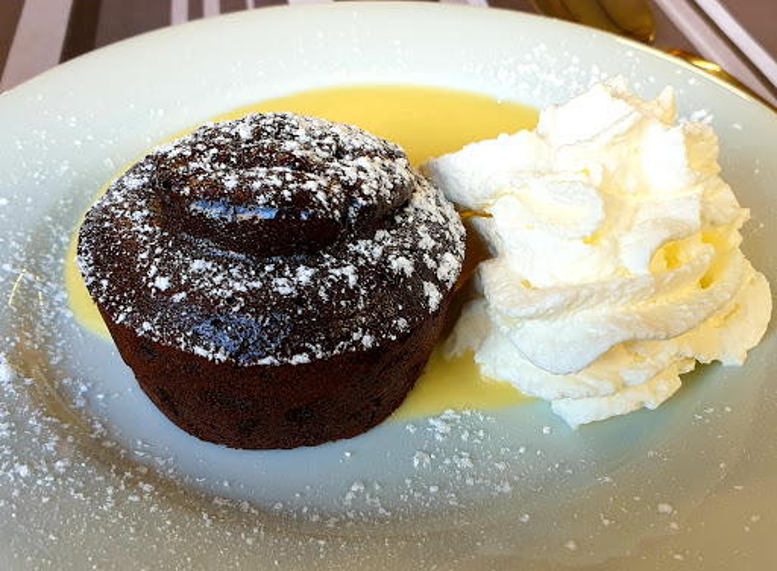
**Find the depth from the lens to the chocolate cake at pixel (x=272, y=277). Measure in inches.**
8 in

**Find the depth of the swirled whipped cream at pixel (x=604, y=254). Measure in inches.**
9 in

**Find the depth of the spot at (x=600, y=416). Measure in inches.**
9 in

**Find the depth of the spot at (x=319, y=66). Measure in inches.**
13 in

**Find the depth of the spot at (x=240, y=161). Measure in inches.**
9 in

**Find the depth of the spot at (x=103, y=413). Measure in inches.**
9 in

